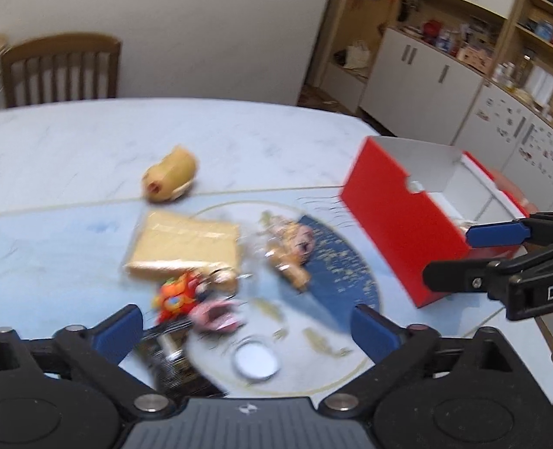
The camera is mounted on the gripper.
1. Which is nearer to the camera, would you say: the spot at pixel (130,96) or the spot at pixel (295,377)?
The spot at pixel (295,377)
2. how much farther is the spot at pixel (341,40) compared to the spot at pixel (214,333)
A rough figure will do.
2.61 m
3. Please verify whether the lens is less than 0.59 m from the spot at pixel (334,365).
Yes
